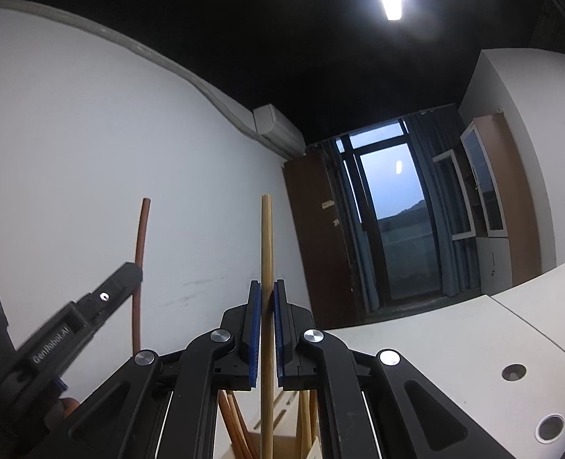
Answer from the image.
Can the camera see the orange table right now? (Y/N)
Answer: N
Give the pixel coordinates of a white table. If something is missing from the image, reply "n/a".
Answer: <449, 353>
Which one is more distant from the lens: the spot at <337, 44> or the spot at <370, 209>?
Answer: the spot at <370, 209>
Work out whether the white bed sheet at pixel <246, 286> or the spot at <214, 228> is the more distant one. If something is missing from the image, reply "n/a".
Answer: n/a
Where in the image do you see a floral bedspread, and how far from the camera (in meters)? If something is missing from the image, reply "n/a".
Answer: n/a
